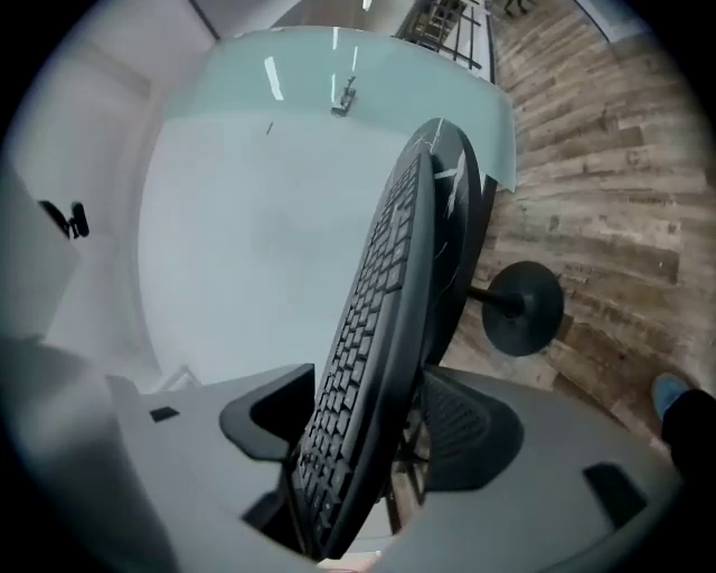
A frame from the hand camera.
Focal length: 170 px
Tell me how far into the scene point (x=313, y=312) sits, measured from the camera.
A: 97 centimetres
B: 47 centimetres
C: 68 centimetres
Answer:
A
Tell me how far into the scene point (x=274, y=280) sits, measured from the camera.
A: 43 centimetres
B: 90 centimetres
Answer:
B
Tell me how far into the scene point (x=338, y=165) sits, measured from the camera.
A: 77 centimetres
B: 37 centimetres
C: 18 centimetres
D: 9 centimetres
Answer:
A
Tell me how far into the scene point (x=244, y=206) sits, measured from the camera.
A: 78 centimetres
B: 136 centimetres
Answer:
A
Tell me how far into the scene point (x=257, y=141) sits, measured from the camera.
A: 227 centimetres
B: 69 centimetres
C: 38 centimetres
D: 125 centimetres
Answer:
B
